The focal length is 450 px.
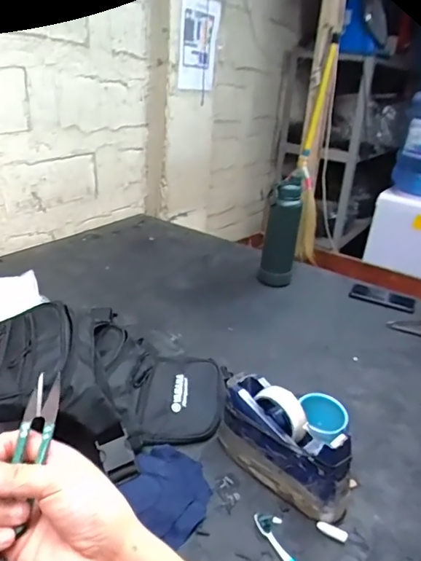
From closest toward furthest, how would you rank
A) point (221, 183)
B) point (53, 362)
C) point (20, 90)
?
point (53, 362) < point (20, 90) < point (221, 183)

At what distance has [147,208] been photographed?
1734 millimetres

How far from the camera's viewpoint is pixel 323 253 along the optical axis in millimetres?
2176

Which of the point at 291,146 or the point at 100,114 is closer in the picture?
the point at 100,114

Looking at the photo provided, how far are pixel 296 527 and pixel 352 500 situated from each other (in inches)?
3.81

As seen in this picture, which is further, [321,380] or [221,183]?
[221,183]

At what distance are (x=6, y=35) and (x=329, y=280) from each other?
1.063 m

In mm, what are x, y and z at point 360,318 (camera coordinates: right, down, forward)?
(370, 94, 1113)

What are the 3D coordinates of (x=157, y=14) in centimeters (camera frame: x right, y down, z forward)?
(-17.0, -85.4, 145.0)

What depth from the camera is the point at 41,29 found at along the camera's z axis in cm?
120.9

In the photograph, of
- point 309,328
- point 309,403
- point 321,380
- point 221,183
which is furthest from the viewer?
point 221,183

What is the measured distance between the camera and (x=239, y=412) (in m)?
0.657

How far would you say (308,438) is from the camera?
0.643m

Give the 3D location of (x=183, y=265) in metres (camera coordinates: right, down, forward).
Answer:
(-0.078, -0.043, 1.293)

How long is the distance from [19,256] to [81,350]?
0.764 m

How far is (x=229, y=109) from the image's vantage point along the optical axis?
1.950m

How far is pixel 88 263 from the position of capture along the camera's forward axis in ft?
4.185

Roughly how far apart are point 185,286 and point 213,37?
3.280 ft

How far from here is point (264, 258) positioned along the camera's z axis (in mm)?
1246

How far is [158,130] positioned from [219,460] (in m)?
1.240

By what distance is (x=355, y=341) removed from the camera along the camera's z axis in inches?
41.01

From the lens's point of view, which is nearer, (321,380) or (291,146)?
(321,380)

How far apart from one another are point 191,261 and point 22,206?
521 millimetres
